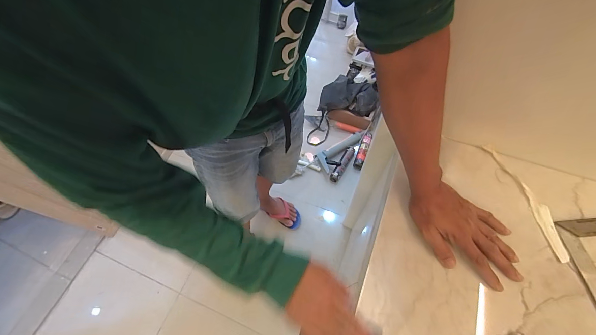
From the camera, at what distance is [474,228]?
16.40 inches

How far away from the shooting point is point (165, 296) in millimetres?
1160

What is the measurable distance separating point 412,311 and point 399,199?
0.576 feet

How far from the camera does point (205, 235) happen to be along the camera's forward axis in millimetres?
357

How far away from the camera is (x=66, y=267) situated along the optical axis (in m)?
1.176

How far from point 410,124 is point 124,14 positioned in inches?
13.15

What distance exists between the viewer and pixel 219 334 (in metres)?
1.096

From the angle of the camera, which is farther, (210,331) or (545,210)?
(210,331)

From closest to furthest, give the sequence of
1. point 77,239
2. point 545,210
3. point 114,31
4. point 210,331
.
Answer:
point 114,31 < point 545,210 < point 210,331 < point 77,239

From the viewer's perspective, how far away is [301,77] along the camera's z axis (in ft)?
1.902

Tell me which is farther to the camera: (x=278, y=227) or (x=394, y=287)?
(x=278, y=227)

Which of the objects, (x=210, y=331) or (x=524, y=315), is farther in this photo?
(x=210, y=331)

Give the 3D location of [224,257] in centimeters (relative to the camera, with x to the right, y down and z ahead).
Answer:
(-10.0, 12.4, 36.0)

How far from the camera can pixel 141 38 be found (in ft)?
0.671

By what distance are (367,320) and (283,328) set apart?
837 millimetres

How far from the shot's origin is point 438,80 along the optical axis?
13.10 inches

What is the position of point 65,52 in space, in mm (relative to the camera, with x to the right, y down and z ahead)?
(-161, -80, 183)

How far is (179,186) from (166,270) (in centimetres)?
106.3

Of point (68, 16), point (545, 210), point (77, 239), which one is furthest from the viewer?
point (77, 239)

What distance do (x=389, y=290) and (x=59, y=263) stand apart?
1.445 metres

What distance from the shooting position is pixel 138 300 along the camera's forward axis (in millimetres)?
1163

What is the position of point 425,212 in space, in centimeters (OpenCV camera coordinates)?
(20.5, 7.2, 42.3)

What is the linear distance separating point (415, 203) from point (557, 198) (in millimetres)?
259
